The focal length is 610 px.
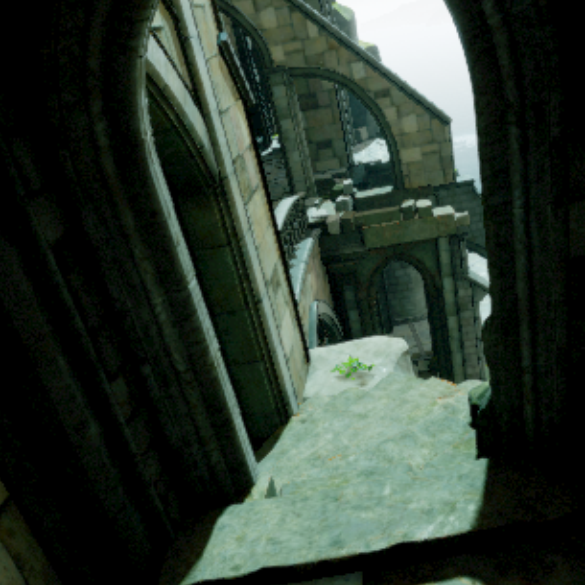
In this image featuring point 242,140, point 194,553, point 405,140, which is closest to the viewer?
point 194,553

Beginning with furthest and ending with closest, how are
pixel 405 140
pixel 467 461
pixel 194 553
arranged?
pixel 405 140 > pixel 467 461 > pixel 194 553

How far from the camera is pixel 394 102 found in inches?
881

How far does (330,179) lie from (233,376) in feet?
60.2

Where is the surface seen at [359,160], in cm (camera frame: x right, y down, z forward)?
(323, -599, 2852)

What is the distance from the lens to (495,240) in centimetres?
456

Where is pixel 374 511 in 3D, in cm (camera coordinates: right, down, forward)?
(70, 182, 491)

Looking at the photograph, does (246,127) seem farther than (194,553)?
Yes

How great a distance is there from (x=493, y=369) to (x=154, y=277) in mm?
2889

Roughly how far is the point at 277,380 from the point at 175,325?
4.50m

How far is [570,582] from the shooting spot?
4.07 metres

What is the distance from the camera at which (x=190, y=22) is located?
7.93 meters

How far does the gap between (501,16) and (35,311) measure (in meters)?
3.42

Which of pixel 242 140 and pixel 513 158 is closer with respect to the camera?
pixel 513 158

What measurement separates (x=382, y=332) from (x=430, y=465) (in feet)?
67.8

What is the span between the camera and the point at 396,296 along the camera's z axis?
30130 millimetres

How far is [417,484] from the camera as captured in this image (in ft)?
16.7

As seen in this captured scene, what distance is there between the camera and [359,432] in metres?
7.95

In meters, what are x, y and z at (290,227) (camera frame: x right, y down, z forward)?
(0.05, -1.74, 17.04)

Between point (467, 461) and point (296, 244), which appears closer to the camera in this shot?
point (467, 461)

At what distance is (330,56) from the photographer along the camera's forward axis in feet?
72.4

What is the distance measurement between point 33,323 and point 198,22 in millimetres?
5870

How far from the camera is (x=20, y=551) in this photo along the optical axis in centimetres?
438
